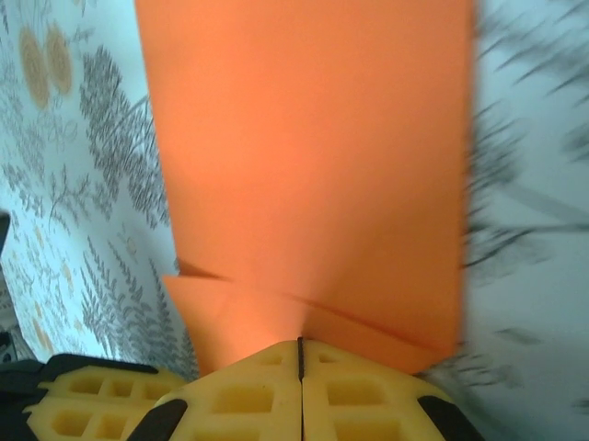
The camera's distance to pixel x=313, y=192 comes out to 7.9 cm.
The camera's distance to pixel x=486, y=336 comes out to 6.1 cm.
The camera's distance to pixel x=147, y=310 comes out to 16.2 cm.
The camera's distance to pixel x=141, y=80 comes out to 11.7 cm.
The camera's distance to pixel x=91, y=55 comes out to 13.7 cm.
